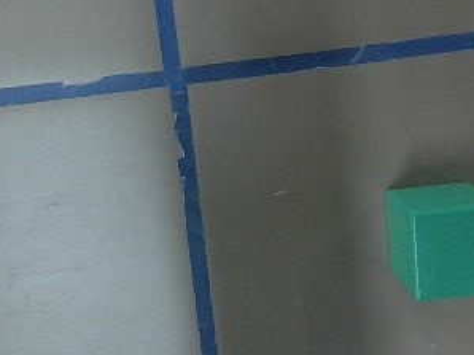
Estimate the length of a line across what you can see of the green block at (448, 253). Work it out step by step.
True size ≈ 6.3 cm
Edge pixels: (442, 184), (453, 297)
Size in pixels = √((453 − 442)² + (297 − 184)²) = 114 px
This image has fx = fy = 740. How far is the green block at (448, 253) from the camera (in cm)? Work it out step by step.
Distance from the camera = focal length × true size ÷ size in pixels = 740 × 6.3 ÷ 114 = 40.9 cm
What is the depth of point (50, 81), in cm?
41.5
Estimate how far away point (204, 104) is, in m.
0.420
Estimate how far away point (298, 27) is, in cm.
41.4
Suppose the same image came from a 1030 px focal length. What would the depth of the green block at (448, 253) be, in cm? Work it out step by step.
Distance from the camera = focal length × true size ÷ size in pixels = 1030 × 6.3 ÷ 114 = 56.9 cm
